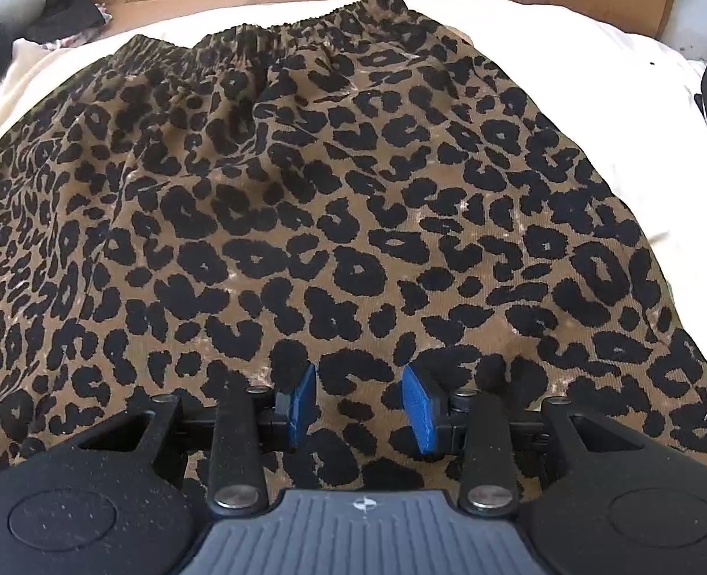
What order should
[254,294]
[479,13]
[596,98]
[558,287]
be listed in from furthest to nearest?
[479,13]
[596,98]
[254,294]
[558,287]

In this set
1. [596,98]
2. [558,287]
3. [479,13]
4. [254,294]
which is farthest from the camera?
[479,13]

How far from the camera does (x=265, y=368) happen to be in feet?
0.64

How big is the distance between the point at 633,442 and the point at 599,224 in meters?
0.16

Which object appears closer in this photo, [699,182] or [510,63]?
[699,182]

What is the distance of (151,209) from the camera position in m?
0.23

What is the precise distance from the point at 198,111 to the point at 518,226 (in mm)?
234

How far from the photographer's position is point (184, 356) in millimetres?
200

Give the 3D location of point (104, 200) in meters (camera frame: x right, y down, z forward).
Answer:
(-0.174, -0.058, 0.258)

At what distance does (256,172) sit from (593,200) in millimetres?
187

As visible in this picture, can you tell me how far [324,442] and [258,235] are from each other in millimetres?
116

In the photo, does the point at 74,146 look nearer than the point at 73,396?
No

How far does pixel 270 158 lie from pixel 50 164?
192 millimetres

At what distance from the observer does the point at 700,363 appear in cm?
14.6

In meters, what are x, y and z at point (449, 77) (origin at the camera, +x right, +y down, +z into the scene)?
(0.066, -0.145, 0.268)

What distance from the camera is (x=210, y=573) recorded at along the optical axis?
0.04 metres

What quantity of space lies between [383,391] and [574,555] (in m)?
0.14

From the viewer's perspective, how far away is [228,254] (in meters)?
0.23

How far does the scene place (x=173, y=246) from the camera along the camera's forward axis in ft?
0.75

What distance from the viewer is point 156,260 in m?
0.23

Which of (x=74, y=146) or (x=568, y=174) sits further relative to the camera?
(x=74, y=146)

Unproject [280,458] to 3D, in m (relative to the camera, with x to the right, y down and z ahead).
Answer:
(-0.031, 0.073, 0.171)

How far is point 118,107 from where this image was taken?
11.10 inches
